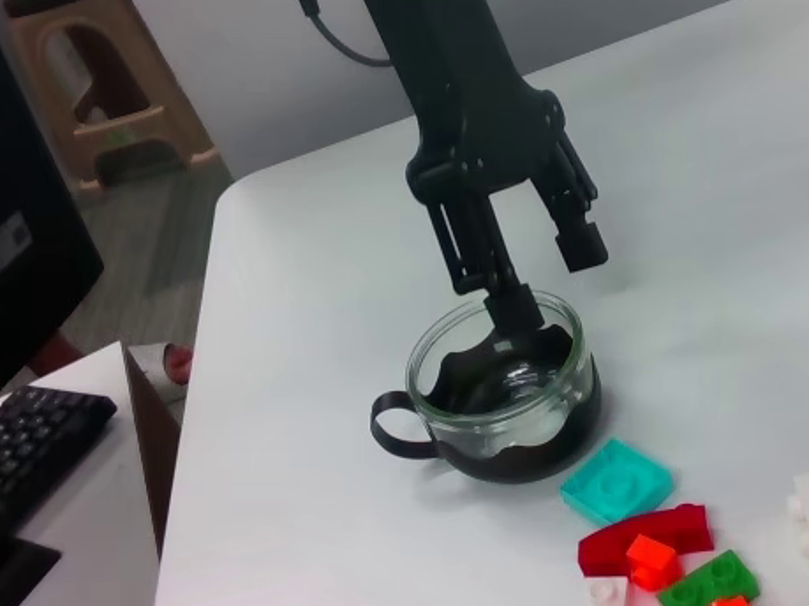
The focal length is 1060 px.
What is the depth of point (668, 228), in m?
0.532
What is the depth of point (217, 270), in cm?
63.8
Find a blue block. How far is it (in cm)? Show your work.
Position in the image: (621, 483)
Endpoints: (587, 517), (646, 458)
Apparent size = √((646 - 587)² + (517 - 458)²) = 83 px
Physical size ≈ 3.2 cm
Distance from the camera = focal length · physical size / apparent size = 1060 · 3.2 / 83 = 40.9 cm
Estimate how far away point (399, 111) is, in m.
0.758
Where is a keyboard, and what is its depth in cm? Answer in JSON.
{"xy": [13, 460], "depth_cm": 85.1}
